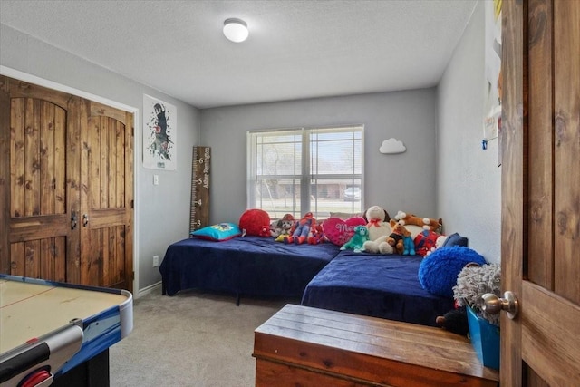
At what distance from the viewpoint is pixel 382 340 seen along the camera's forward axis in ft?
4.12

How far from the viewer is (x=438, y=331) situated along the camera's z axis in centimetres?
135

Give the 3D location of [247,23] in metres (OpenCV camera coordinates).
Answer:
(-0.30, -1.21, 2.11)

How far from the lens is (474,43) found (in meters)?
1.94

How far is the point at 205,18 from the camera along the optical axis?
204cm

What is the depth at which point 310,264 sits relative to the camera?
283 cm

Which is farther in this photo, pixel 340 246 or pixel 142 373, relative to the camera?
pixel 340 246

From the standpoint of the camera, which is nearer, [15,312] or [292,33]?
[15,312]

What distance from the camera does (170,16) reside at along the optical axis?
2020 millimetres

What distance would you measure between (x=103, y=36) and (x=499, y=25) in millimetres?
2626

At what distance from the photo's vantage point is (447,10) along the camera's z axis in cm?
197

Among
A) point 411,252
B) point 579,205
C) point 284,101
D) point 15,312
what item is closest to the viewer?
point 579,205

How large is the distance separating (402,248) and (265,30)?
87.9 inches

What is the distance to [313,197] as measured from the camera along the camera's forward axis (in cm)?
392

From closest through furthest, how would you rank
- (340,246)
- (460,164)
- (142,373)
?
(142,373)
(460,164)
(340,246)

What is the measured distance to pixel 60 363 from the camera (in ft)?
2.58

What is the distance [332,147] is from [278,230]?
4.17 ft

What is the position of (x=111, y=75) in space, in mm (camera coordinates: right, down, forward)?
(-1783, -1179, 2965)

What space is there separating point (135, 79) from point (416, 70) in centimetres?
294

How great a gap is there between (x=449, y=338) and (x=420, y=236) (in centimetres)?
172

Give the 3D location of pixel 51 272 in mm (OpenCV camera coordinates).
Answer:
(-1989, 657, 2467)

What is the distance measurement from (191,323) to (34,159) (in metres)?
1.85

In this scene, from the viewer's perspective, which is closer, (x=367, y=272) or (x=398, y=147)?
(x=367, y=272)
